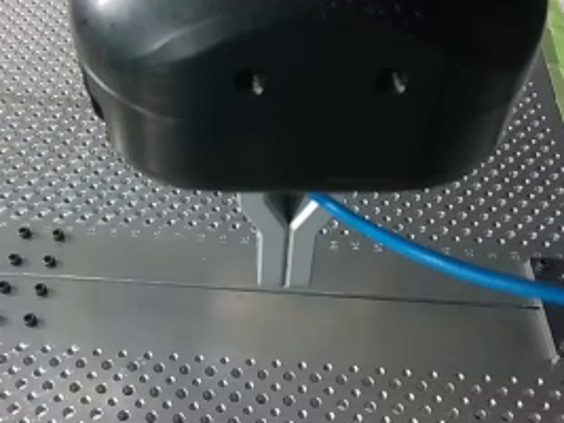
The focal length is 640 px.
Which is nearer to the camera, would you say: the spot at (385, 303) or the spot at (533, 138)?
spot at (385, 303)

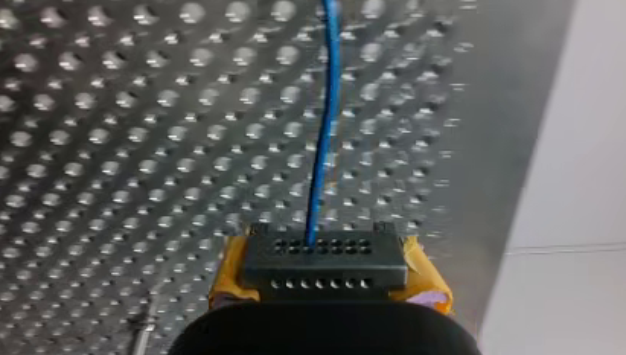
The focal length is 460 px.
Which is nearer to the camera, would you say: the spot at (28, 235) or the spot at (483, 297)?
spot at (28, 235)

